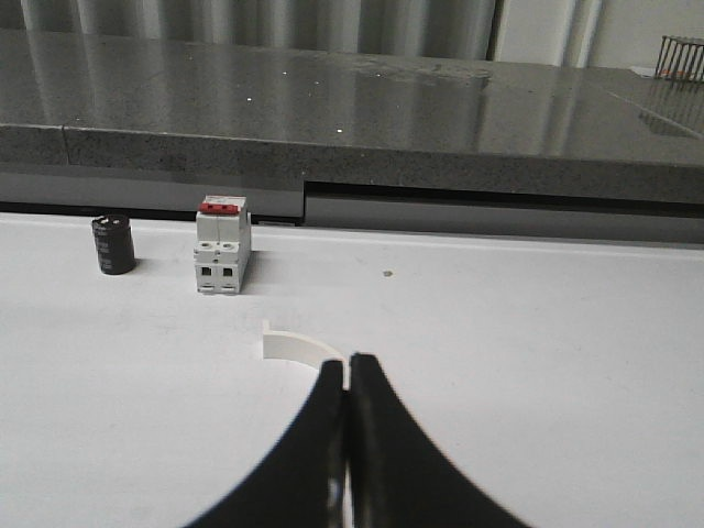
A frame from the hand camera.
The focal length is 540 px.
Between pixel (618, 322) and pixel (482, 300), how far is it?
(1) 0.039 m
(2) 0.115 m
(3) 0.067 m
2
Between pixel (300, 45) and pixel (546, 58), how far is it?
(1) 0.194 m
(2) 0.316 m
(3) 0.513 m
3
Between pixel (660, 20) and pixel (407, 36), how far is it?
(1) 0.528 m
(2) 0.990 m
1
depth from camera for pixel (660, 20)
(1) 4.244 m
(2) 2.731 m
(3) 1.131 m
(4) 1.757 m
3
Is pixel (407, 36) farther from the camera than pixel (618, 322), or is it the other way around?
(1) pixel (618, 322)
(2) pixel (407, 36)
2
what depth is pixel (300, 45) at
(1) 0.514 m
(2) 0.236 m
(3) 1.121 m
3
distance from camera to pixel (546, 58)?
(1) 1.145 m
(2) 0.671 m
1
